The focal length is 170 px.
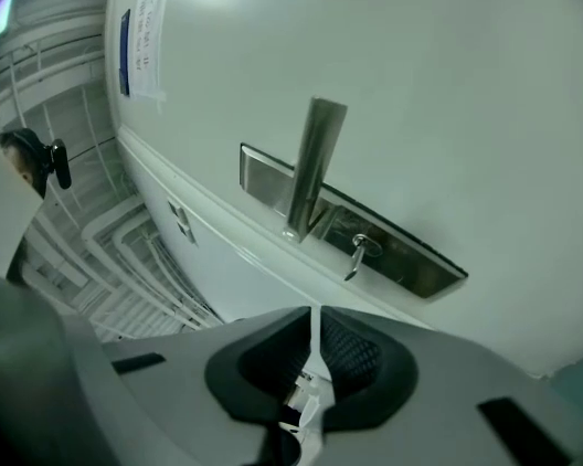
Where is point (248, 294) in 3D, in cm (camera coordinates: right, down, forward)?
(-16.7, 23.6, 62.9)

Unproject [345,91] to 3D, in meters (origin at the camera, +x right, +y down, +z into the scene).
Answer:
(0.041, -0.119, 0.107)

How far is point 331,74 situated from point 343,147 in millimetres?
66

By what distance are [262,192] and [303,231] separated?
0.336 feet

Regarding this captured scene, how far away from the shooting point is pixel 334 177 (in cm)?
16.3

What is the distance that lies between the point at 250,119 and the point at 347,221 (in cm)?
16.7

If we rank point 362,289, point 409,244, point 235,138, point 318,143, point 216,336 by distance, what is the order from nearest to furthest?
point 216,336 < point 318,143 < point 409,244 < point 235,138 < point 362,289

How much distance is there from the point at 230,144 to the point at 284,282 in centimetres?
26.1

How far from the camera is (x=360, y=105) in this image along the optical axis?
0.108 meters

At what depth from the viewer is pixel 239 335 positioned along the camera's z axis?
0.070 meters

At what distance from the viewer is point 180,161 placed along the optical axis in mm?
338

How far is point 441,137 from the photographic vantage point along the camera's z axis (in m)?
0.086

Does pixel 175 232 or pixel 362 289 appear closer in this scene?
pixel 362 289

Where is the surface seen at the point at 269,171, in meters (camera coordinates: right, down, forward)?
(-0.027, -0.074, 0.196)

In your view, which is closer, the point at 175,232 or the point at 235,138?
the point at 235,138

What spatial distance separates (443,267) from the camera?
13.6 cm

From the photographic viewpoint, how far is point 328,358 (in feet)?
0.313

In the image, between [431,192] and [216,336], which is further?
[431,192]

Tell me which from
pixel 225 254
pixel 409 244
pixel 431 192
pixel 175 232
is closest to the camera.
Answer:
pixel 431 192

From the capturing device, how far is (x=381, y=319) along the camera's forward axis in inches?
3.07

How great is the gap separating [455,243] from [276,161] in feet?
0.721

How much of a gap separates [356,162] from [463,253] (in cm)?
15.2

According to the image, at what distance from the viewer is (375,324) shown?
0.074 meters
